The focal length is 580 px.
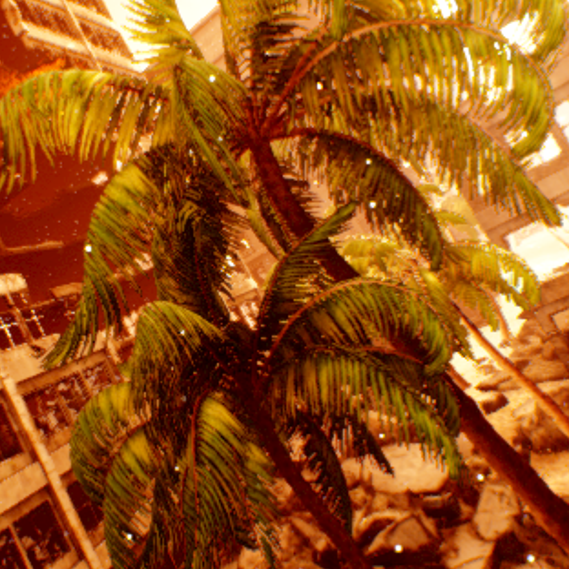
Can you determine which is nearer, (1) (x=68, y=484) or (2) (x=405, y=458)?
(1) (x=68, y=484)

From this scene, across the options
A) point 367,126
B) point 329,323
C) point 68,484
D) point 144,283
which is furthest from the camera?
point 144,283

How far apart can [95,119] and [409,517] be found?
12903mm

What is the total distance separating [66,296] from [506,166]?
1921cm

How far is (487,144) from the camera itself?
8.24 meters

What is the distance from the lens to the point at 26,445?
15.7 meters

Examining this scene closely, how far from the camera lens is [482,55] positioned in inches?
238

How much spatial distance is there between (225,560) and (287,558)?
3.79 metres

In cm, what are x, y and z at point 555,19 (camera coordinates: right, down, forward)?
(257, -263, 638)

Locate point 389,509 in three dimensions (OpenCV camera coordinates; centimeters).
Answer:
(291, 671, 1824)

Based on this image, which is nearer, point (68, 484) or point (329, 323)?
point (329, 323)

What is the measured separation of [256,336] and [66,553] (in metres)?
12.6

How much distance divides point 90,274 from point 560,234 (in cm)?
7966

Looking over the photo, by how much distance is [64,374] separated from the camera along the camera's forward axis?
717 inches

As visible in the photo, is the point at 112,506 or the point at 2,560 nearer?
the point at 112,506

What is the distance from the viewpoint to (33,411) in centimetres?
3437

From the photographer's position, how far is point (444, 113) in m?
7.95

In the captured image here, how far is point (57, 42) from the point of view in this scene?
2773 centimetres

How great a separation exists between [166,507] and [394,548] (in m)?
10.1

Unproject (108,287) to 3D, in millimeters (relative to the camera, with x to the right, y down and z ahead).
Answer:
(-2077, 26, 6523)

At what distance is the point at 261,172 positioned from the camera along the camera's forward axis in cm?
778

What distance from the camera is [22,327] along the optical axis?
17.6 m

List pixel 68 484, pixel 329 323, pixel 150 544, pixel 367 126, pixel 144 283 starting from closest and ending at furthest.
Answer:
pixel 329 323, pixel 150 544, pixel 367 126, pixel 68 484, pixel 144 283
